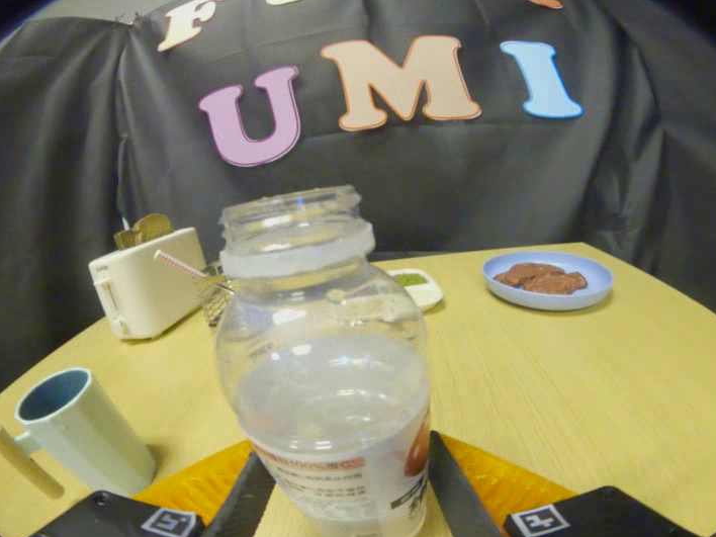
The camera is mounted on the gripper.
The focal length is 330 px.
Question: Answer this for the image: pixel (462, 360) closer to the camera than pixel (343, 346)? (Y/N)
Answer: N

Question: Estimate how far from the lens pixel (458, 411) is. Reply in plain English.
Answer: Somewhere near 21.2 cm.

Question: Determine whether pixel (133, 394) or pixel (588, 289) is closer to the camera. Reply in plain English.
Answer: Pixel (133, 394) is in front.

